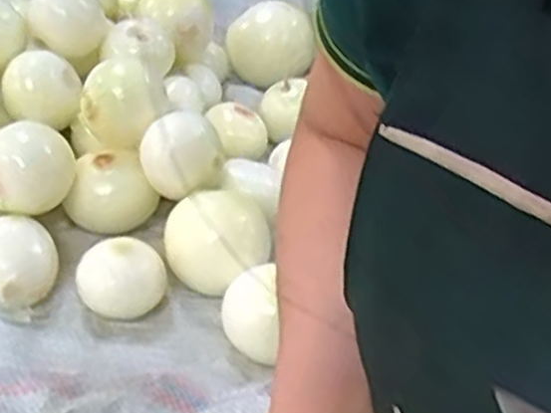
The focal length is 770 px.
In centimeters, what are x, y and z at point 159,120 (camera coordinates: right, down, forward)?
(-9.8, -7.2, 64.1)

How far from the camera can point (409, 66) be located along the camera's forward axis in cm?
24.9

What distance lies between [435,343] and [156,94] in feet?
1.47

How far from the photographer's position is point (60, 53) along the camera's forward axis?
0.71 metres

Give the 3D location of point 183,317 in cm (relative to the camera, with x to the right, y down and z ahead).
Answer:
(-7.3, 8.9, 61.3)

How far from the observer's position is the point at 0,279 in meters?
0.57

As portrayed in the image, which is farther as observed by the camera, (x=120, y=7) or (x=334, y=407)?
(x=120, y=7)

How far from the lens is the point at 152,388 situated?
51.3cm

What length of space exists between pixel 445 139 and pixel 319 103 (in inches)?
8.01

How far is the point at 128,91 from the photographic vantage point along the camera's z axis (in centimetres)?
64.9

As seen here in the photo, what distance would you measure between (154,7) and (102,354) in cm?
40.3

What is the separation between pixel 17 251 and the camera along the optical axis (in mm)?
577

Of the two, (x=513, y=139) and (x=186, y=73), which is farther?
(x=186, y=73)

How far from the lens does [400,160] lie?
260mm

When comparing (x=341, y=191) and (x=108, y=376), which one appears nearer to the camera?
(x=341, y=191)

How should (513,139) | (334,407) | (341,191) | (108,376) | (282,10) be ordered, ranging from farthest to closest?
1. (282,10)
2. (108,376)
3. (341,191)
4. (334,407)
5. (513,139)

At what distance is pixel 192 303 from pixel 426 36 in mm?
422

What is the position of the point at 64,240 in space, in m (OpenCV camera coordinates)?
(-0.185, 0.030, 0.665)

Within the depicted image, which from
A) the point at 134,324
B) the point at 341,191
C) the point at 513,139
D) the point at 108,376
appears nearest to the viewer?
the point at 513,139

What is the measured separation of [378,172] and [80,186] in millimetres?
418

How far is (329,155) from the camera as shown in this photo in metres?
0.43

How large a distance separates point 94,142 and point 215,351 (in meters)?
0.24

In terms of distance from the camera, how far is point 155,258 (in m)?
0.60
